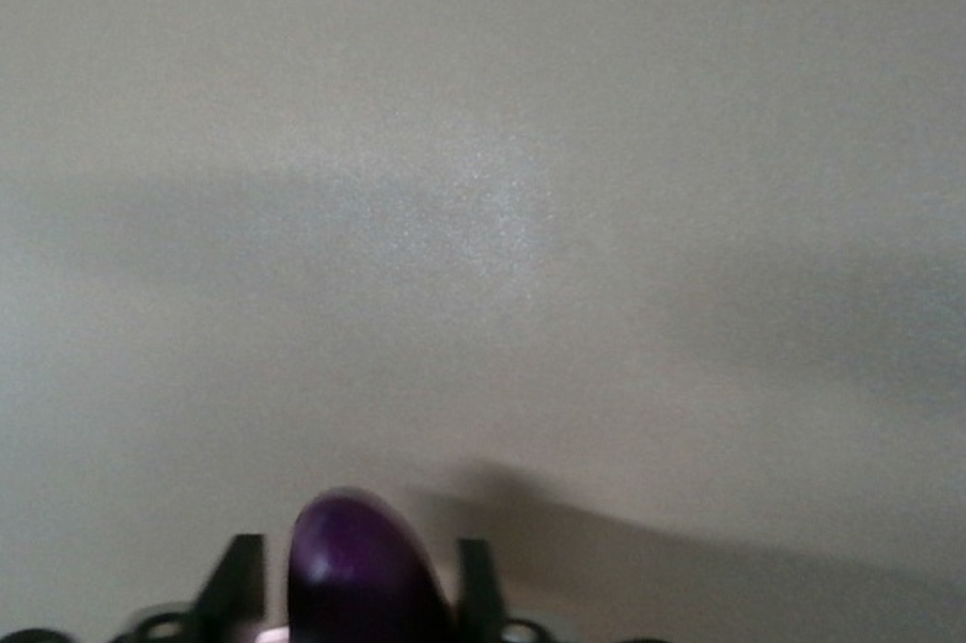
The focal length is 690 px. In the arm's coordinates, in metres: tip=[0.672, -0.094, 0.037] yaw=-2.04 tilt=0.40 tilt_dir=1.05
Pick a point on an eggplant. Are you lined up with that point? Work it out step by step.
Eggplant: pixel (360, 620)
Spot straight below the gripper: (357, 601)
Error right in the image ≈ 0.007 m
Error up in the image ≈ 0.004 m
Image right, in the arm's axes = (cos(yaw), sin(yaw)) = (cos(-2.04), sin(-2.04)) = (-0.452, -0.892)
Image up, in the arm's axes = (-sin(yaw), cos(yaw)) = (0.892, -0.452)
Move = error right × image right + error up × image up = 0.007 × (-0.452, -0.892) + 0.004 × (0.892, -0.452) = (0.000, -0.008) m
Target = tip + move = (0.672, -0.094) + (0.000, -0.008) = (0.672, -0.102) m
Length of the move = √(0.000² + (-0.008)²) = 0.008 m
Lined up (within 0.02 m)? 0.008 < 0.02, so yes
